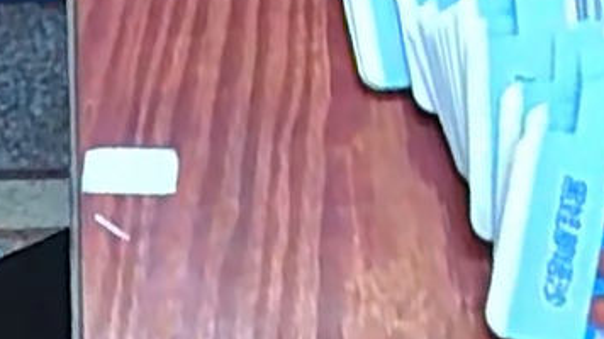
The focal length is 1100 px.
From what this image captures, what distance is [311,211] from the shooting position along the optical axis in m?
0.373

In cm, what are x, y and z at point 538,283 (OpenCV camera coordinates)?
(7.1, 3.5, 35.1)

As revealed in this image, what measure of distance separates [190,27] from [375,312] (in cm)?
12.4

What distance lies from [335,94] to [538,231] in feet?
0.290

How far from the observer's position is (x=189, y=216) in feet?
1.218

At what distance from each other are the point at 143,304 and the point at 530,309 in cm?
12.0

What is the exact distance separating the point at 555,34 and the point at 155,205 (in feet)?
0.457

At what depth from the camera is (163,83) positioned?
393 millimetres

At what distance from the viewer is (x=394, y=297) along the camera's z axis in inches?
14.42

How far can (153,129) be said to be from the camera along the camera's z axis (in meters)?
0.385

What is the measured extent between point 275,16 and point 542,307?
140mm

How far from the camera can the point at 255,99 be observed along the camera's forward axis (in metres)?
0.390

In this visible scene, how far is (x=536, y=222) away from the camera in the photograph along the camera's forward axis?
1.155ft

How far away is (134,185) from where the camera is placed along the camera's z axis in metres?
0.374

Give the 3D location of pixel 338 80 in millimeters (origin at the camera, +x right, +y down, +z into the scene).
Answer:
(13, -32, 401)

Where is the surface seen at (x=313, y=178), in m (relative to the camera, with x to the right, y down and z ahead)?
(0.003, 0.003, 0.378)

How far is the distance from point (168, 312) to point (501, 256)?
105 millimetres

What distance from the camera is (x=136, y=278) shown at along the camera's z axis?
36.1 cm
